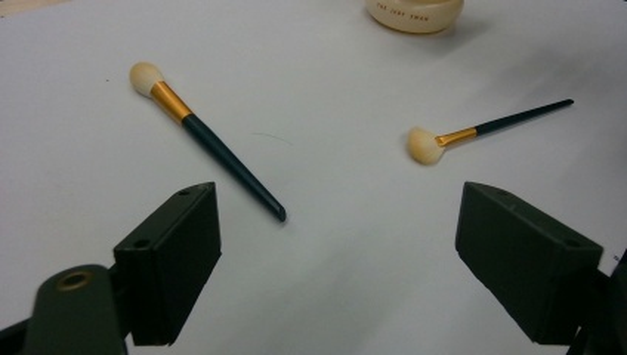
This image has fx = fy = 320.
distance camera to point (397,21) ... 32.2 cm
point (550,79) camera distance ... 30.7 cm
range to point (487,64) ... 31.5 cm
depth reading for point (447,33) ... 34.9 cm
